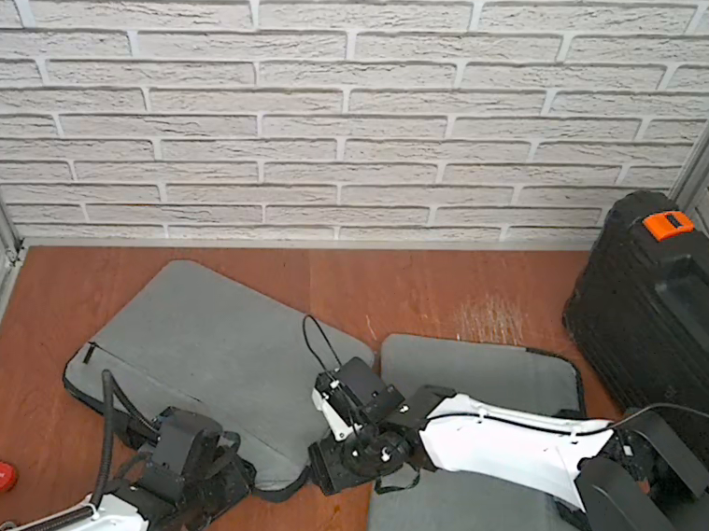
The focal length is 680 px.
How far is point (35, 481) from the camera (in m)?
0.948
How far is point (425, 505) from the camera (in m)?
0.885
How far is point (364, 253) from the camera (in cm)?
122.8
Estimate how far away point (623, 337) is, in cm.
95.1
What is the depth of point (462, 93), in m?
1.045
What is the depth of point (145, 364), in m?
1.021
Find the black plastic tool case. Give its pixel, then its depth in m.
(660, 324), 0.877 m
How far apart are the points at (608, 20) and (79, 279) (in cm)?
92.3
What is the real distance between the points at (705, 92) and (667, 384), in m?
0.479
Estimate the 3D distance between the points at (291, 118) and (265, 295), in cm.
28.9
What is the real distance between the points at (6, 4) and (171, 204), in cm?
40.3
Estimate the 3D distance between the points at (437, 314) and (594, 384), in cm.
26.5
